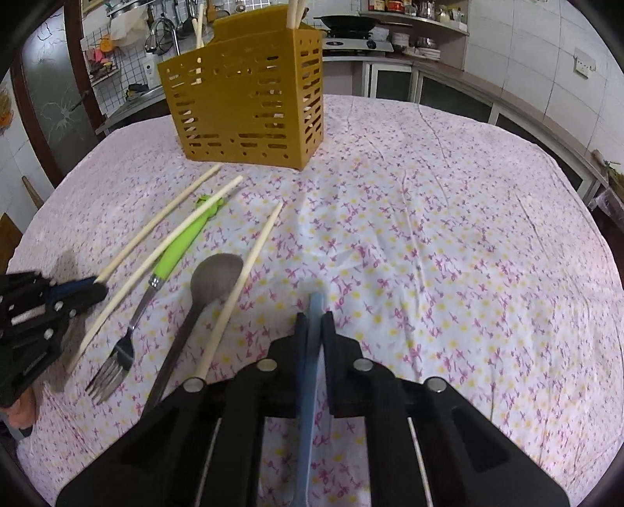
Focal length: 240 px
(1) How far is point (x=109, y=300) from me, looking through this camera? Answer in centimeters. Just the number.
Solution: 13.6
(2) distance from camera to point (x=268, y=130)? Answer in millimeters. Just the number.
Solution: 190
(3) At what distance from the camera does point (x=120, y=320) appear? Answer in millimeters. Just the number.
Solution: 127
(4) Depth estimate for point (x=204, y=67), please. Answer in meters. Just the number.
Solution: 0.146
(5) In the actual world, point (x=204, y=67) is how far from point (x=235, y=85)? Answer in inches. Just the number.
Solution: 1.5
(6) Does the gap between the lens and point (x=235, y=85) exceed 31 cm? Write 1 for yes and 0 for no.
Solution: 0
